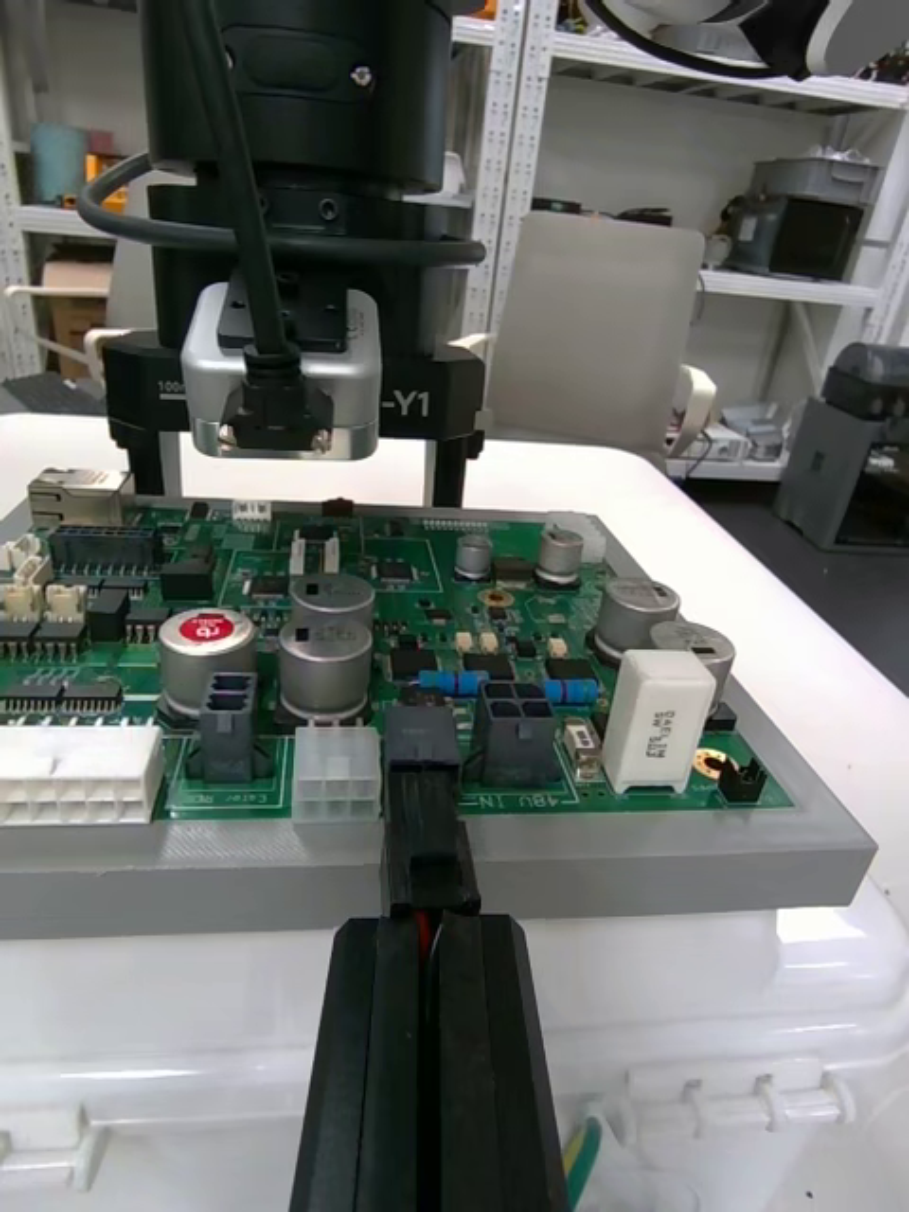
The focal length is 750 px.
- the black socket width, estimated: 0.5 inches
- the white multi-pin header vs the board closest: the white multi-pin header
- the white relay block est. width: 0.6 inches
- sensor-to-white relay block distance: 4.9 inches
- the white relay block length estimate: 1.0 inches
